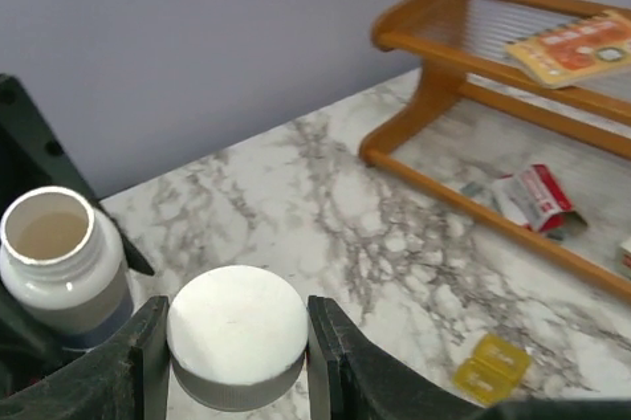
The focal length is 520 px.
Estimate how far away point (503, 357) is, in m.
0.424
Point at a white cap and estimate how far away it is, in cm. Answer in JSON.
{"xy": [239, 318], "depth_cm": 13.9}
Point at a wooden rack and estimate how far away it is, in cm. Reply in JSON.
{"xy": [456, 23], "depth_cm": 54.4}
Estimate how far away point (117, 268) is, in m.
0.220
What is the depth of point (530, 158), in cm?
59.5
